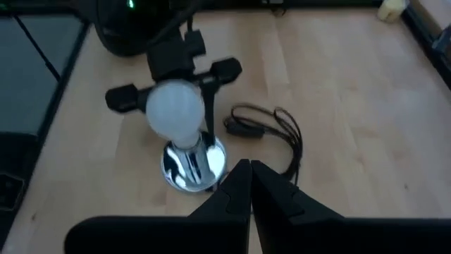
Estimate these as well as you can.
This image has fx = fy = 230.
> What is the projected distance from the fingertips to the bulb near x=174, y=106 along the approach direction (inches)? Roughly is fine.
5 in
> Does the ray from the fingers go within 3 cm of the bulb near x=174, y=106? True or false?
False
